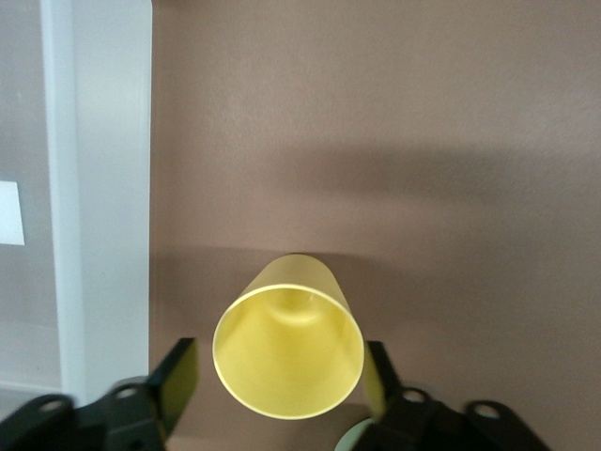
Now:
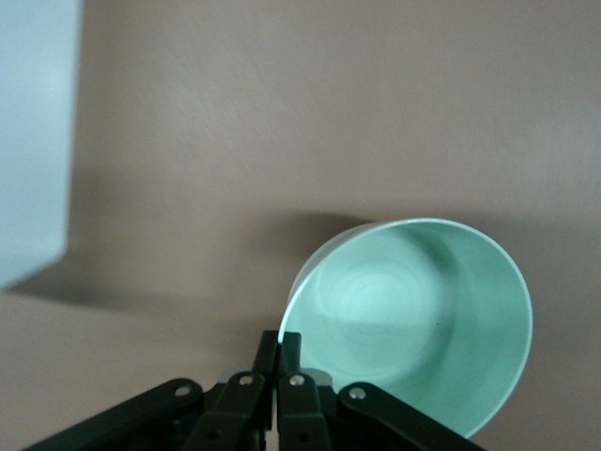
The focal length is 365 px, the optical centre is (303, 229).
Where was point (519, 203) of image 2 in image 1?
[479, 355]
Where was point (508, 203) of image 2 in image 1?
[471, 356]
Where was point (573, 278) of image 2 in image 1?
[522, 403]
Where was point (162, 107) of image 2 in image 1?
[211, 304]
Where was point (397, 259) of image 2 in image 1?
hidden
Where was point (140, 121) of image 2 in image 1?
[195, 314]
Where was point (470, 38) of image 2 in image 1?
[437, 248]
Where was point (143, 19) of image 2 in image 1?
[192, 246]
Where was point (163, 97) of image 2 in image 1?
[211, 297]
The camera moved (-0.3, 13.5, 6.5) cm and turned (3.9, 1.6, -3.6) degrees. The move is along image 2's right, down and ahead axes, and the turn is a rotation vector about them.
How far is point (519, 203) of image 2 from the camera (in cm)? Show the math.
In image 1: (479, 355)
Lens distortion: small
With the camera's turn undone = (479, 355) rotated by (-3.9, -1.6, 3.6) degrees = (462, 392)
Disparity in y = 392 - 203 = 189 px
Pixels from centre = 392 - 229 = 163 px
Depth = (focal length · move down - pixels from centre · move ahead) / disparity = (365 · 13.5 - 163 · 6.5) / 189 = (4927.5 - 1059.5) / 189 = 3868 / 189 = 20.5 cm
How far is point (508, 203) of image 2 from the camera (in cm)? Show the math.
In image 1: (471, 356)
Lens distortion: small
With the camera's turn undone = (471, 356) rotated by (-3.9, -1.6, 3.6) degrees = (454, 393)
Disparity in y = 393 - 203 = 190 px
Pixels from centre = 393 - 229 = 164 px
Depth = (focal length · move down - pixels from centre · move ahead) / disparity = (365 · 13.5 - 164 · 6.5) / 190 = (4927.5 - 1066) / 190 = 3861.5 / 190 = 20.3 cm
